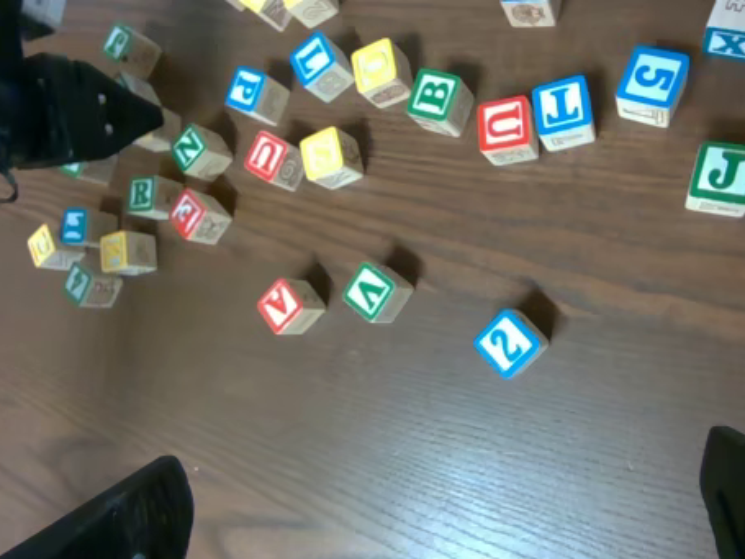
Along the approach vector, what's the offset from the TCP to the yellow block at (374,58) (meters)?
0.312 meters from the fingertips.
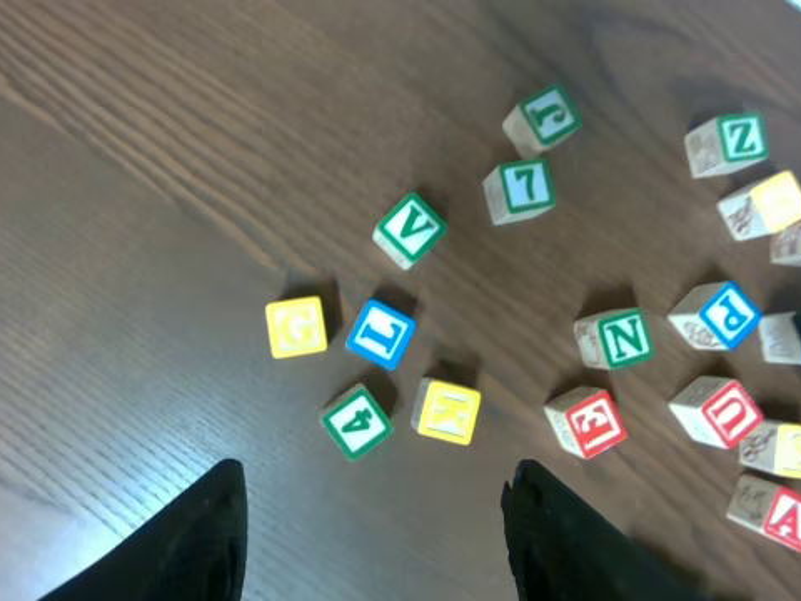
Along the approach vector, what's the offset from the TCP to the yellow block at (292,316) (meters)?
0.192 meters from the fingertips.
